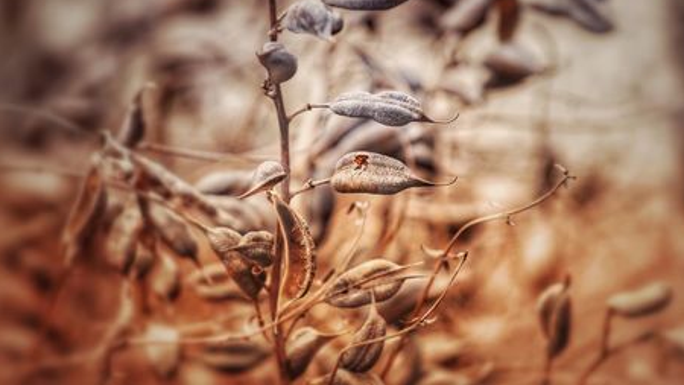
| est. length of the dried seed pod near (x=382, y=108) (m) | 0.04 |
| the dried seed pod near (x=382, y=108) est. width (m) | 0.01 |
| the dried seed pod near (x=382, y=108) z distance from camera (m) | 0.36 |
